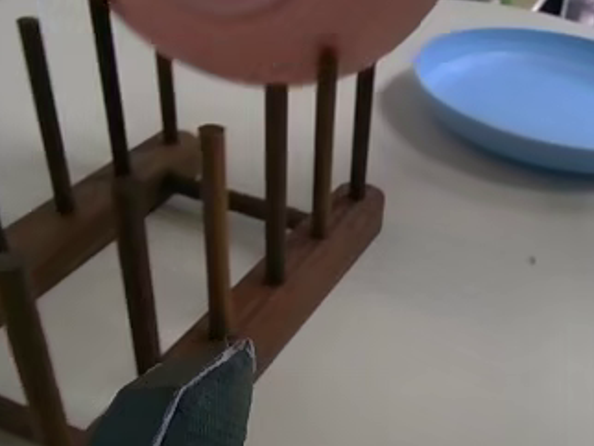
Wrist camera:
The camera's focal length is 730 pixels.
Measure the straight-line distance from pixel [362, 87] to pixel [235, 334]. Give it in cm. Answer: 12.6
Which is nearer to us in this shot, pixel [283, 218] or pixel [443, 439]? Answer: pixel [443, 439]
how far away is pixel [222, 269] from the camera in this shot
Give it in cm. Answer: 24.2
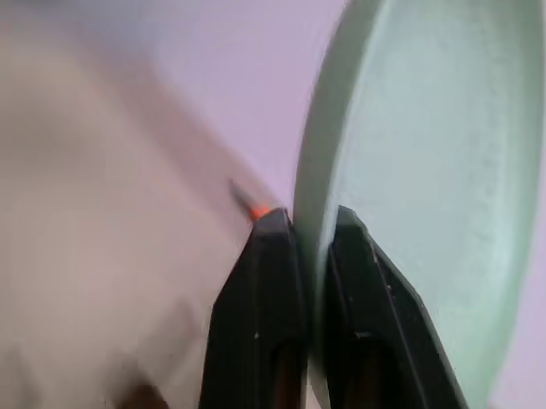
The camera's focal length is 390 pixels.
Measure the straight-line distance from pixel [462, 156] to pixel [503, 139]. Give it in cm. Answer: 3.8
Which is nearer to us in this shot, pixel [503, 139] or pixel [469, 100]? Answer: pixel [469, 100]
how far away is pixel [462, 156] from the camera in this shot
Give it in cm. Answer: 17.6
